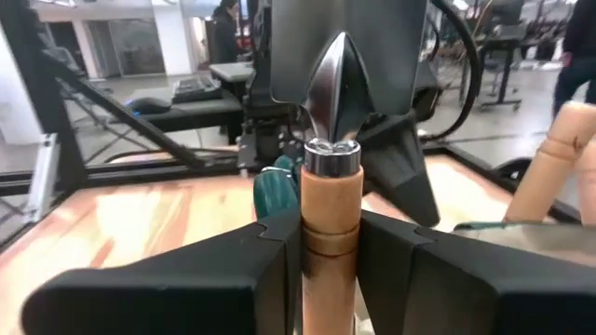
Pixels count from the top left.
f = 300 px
### For this image, is the trowel at (x=331, y=186) less than 35 mm away from the camera? Reply YES or NO.
NO

### I need the actual distance from the spot at pixel (x=575, y=210) to the trowel at (x=331, y=186), not the on-screen one.
That's roughly 465 mm.

### The spot at pixel (x=176, y=299) and the spot at pixel (x=215, y=110): which is further from the camera?
I think the spot at pixel (x=215, y=110).

### between the spot at pixel (x=575, y=210) and the spot at pixel (x=209, y=114) which is further from camera
I think the spot at pixel (x=209, y=114).

### Find the real distance, not the image one, between the spot at pixel (x=135, y=177) and the spot at pixel (x=341, y=113).
574 mm or so.

